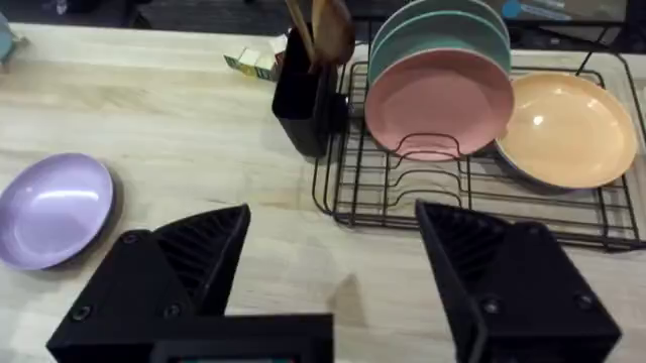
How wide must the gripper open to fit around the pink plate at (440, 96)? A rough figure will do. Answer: around 17cm
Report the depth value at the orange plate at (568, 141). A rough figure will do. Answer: around 49cm
